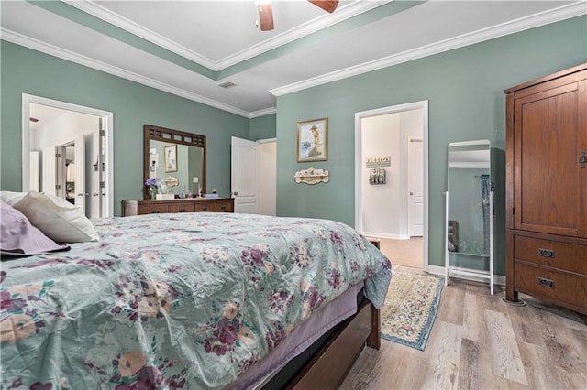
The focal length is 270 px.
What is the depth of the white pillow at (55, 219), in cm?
89.9
